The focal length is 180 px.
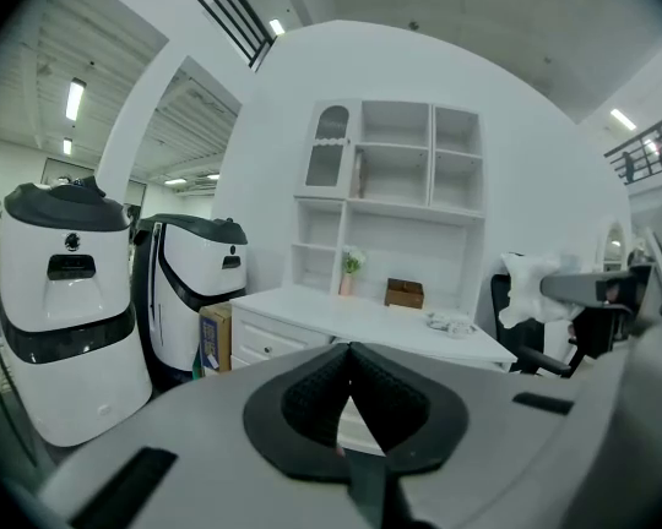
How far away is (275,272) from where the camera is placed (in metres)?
1.277

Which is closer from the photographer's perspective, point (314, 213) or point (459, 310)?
point (459, 310)

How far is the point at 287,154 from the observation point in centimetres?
121.8

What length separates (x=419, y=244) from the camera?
0.983 metres

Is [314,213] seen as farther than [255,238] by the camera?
No

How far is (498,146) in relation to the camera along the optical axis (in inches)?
29.99

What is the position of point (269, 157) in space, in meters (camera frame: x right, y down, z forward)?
(-0.488, -0.817, 1.272)

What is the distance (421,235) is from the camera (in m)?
0.980

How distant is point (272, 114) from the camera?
4.159 ft

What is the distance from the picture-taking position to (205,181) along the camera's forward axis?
152.83 inches

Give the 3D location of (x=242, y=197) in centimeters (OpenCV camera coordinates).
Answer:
(-71.5, -52.5, 136.2)

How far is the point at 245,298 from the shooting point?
71.4cm

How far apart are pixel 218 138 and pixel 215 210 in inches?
76.53

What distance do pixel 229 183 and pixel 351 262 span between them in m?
1.276

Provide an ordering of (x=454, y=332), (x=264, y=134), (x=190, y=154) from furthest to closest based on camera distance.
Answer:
(x=190, y=154)
(x=264, y=134)
(x=454, y=332)

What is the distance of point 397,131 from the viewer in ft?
3.224

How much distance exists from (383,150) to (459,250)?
70.9cm

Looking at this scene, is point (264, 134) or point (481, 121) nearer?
point (481, 121)

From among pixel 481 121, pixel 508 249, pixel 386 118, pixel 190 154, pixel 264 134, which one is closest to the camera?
pixel 481 121

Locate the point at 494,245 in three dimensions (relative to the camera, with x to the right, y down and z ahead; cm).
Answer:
(93.2, -10.3, 82.2)

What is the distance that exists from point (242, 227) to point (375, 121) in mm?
1218

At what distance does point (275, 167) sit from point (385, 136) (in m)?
0.809

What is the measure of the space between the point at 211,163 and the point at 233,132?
2.215 m
